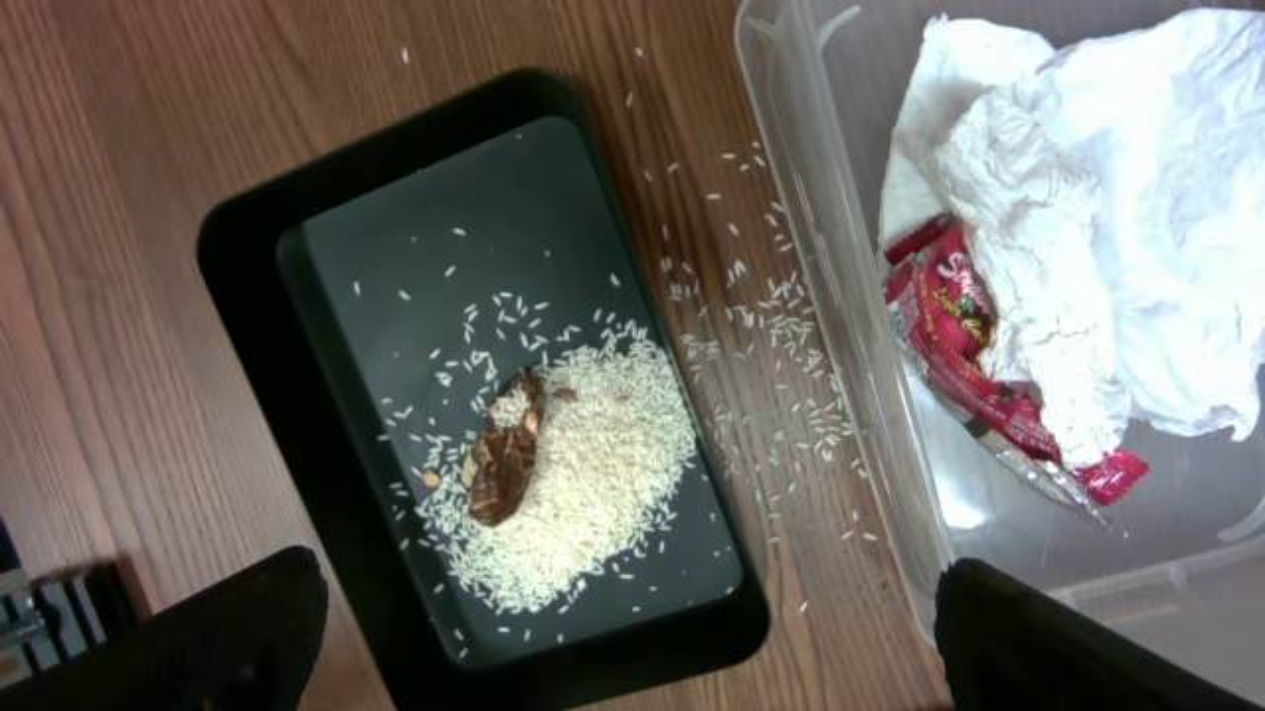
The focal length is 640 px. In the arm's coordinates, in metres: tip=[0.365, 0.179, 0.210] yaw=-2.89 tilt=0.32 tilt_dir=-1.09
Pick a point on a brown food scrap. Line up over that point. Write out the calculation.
Brown food scrap: at (503, 457)
Where the gripper would land: (668, 366)
Offset right in the picture ≈ -0.074 m
Offset up in the picture ≈ -0.040 m
Picture right, in the arm's axes = (cos(yaw), sin(yaw)) = (cos(-2.89), sin(-2.89)) = (-0.969, -0.249)
Picture up, in the arm's axes = (-sin(yaw), cos(yaw)) = (0.249, -0.969)
Move = offset right · picture right + offset up · picture up = -0.074 · (-0.969, -0.249) + (-0.040) · (0.249, -0.969) = (0.062, 0.057) m
New position = tip + move = (0.365, 0.179) + (0.062, 0.057) = (0.427, 0.236) m
Length of the move = √(0.062² + 0.057²) = 0.084 m
Lined up to begin with (within 0.02 m)? 0.084 ≥ 0.02, so no
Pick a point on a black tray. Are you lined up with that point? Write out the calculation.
Black tray: at (485, 168)
Where the gripper would land: (668, 366)
Offset right in the picture ≈ -0.086 m
Offset up in the picture ≈ 0.090 m
Picture right, in the arm's axes = (cos(yaw), sin(yaw)) = (cos(-2.89), sin(-2.89)) = (-0.969, -0.249)
Picture up, in the arm's axes = (-sin(yaw), cos(yaw)) = (0.249, -0.969)
Move = offset right · picture right + offset up · picture up = -0.086 · (-0.969, -0.249) + 0.090 · (0.249, -0.969) = (0.106, -0.066) m
New position = tip + move = (0.365, 0.179) + (0.106, -0.066) = (0.471, 0.113) m
Length of the move = √(0.106² + (-0.066)²) = 0.125 m
Lined up (within 0.02 m)? 0.125 ≥ 0.02, so no
